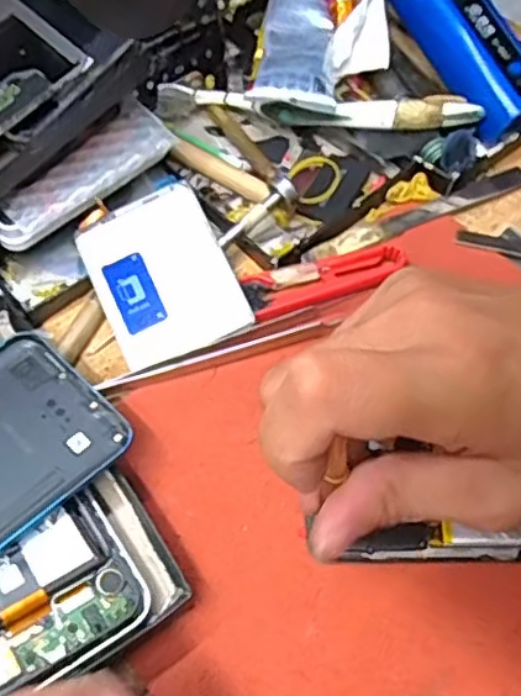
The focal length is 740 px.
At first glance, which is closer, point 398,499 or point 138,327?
point 398,499

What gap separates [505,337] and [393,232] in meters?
0.177

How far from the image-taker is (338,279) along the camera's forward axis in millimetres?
362

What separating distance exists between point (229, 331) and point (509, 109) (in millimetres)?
186

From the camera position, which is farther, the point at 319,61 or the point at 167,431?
the point at 319,61

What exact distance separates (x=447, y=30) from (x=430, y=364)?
0.267m

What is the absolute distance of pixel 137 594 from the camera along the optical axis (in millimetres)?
266

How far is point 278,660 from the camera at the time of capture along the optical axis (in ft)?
0.904

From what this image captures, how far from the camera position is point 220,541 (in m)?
0.301

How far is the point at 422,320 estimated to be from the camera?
21.5 cm

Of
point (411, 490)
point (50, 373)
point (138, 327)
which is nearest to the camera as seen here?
point (411, 490)

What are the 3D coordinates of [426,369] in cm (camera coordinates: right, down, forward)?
(4.3, 0.6, 19.7)

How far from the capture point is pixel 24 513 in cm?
27.4

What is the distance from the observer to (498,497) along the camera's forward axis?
0.225 m

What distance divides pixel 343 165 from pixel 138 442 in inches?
7.17

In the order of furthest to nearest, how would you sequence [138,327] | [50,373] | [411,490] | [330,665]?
[138,327] → [50,373] → [330,665] → [411,490]

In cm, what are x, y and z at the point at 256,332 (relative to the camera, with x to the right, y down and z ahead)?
(-0.2, -0.7, 34.6)

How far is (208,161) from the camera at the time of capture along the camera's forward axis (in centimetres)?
40.1

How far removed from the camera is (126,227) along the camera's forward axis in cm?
36.1

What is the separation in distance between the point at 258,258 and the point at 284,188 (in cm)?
3.6

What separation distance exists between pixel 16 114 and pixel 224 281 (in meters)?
0.115

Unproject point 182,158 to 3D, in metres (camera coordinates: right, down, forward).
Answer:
(-0.043, -0.101, 0.405)

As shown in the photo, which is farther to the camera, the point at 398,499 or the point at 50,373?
the point at 50,373
